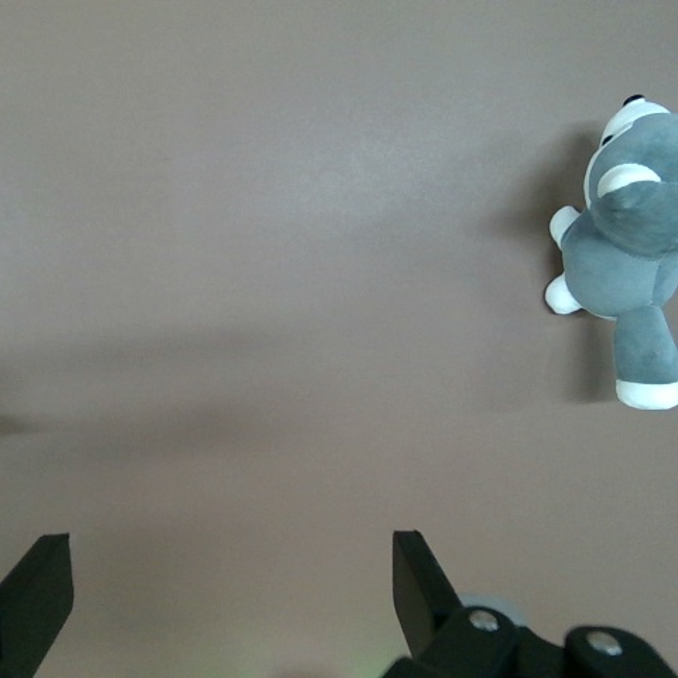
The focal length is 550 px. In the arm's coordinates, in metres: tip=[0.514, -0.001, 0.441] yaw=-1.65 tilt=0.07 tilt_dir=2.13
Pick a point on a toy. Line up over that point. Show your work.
Toy: pixel (650, 211)
Going straight down, the gripper lands at: (277, 332)
Gap right in the picture ≈ 0.301 m
Gap up in the picture ≈ 0.116 m
Picture right, in the arm's axes = (cos(yaw), sin(yaw)) = (cos(-1.65), sin(-1.65)) = (-0.079, -0.997)
Picture up, in the arm's axes = (-sin(yaw), cos(yaw)) = (0.997, -0.079)
Move = gap right · picture right + gap up · picture up = 0.301 · (-0.079, -0.997) + 0.116 · (0.997, -0.079) = (0.092, -0.309) m
Target = tip + move = (0.514, -0.001) + (0.092, -0.309) = (0.606, -0.310) m
Length of the move = √(0.092² + (-0.309)²) = 0.322 m
Lined up already (within 0.02 m)? 0.322 ≥ 0.02, so no
